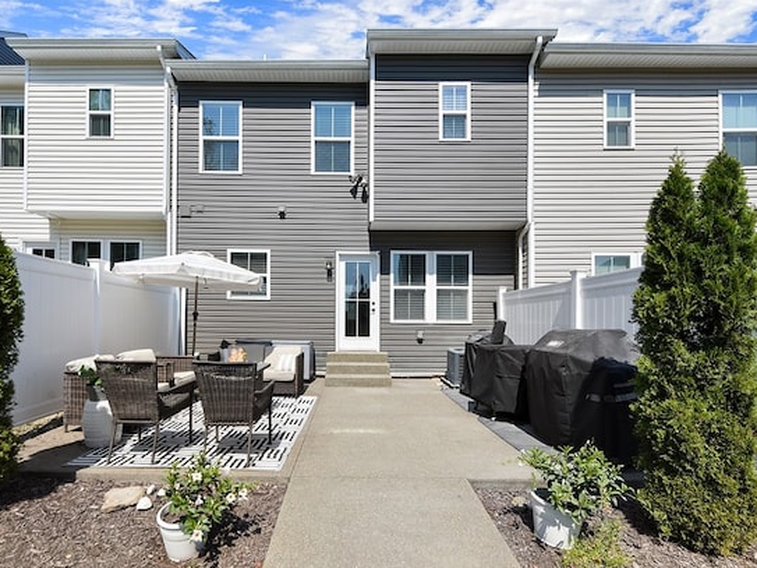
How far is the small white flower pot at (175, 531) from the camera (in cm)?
262.7
